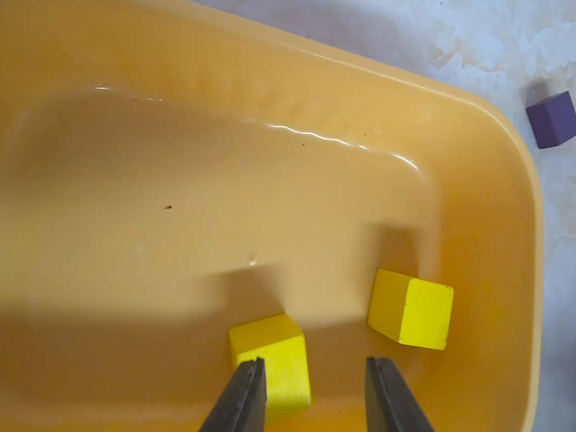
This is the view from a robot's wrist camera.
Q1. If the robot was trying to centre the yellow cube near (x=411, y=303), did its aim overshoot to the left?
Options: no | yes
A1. yes

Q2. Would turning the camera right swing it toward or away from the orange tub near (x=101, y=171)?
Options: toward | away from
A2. away from

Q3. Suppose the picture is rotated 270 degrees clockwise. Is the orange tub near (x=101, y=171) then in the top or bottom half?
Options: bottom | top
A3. bottom

